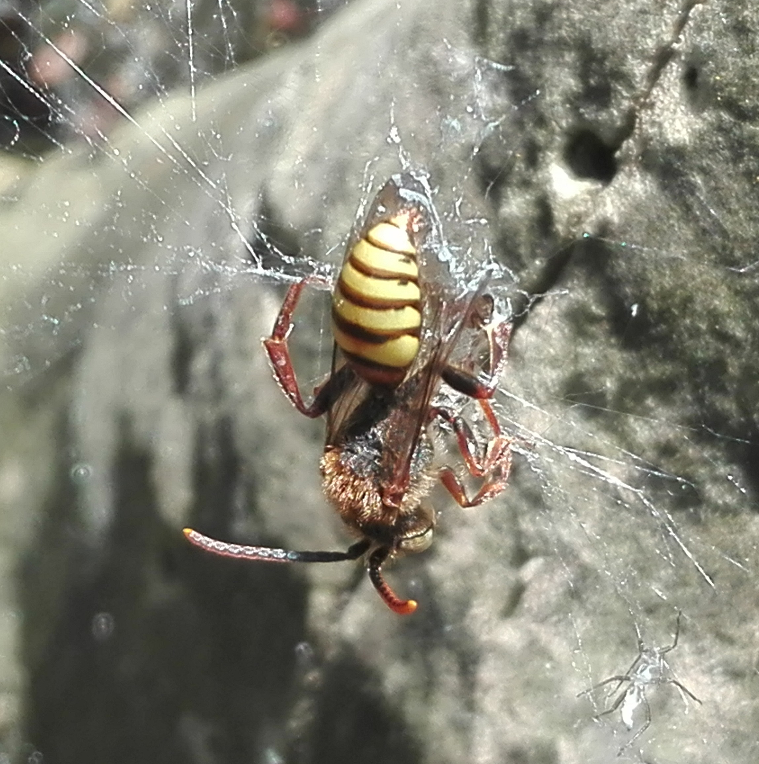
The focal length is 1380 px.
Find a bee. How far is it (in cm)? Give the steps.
Location: (392, 389)
Opposite edges: (386, 603), (420, 179)
Size in the image = sqrt((420 - 386)**2 + (603 - 179)**2) = 425 px
Real size ~ 1.3 cm
Distance from the camera = focal length * real size / size in the image = 1380 * 1.3 / 425 = 4.2 cm
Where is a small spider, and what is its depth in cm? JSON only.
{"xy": [640, 681], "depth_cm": 4.3}
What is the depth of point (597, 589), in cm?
4.3
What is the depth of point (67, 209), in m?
0.056
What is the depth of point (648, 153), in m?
0.040
